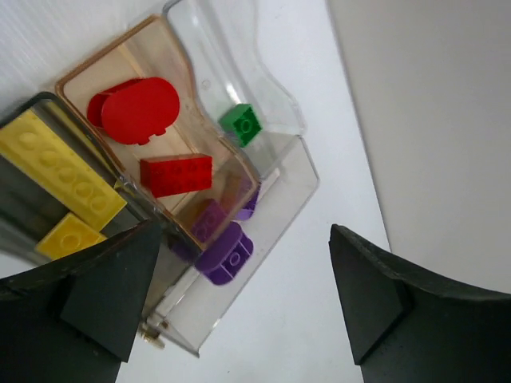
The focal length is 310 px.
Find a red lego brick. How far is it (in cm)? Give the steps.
Pixel: (139, 112)
Edge pixels: (128, 86), (152, 135)
Size in the image = sqrt((152 - 128)**2 + (135 - 86)**2) = 55 px
Physical size ~ 3.7 cm
Distance from the camera = focal length * physical size / size in the image = 310 * 3.7 / 55 = 20.9 cm
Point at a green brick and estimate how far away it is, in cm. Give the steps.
Pixel: (240, 121)
Edge pixels: (230, 110), (255, 135)
Size in the image = sqrt((255 - 230)**2 + (135 - 110)**2) = 35 px
Physical size ~ 3.5 cm
Distance from the camera = focal length * physical size / size in the image = 310 * 3.5 / 35 = 31.0 cm
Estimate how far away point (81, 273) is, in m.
0.084
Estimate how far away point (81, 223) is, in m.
0.226
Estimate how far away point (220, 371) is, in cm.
41.5
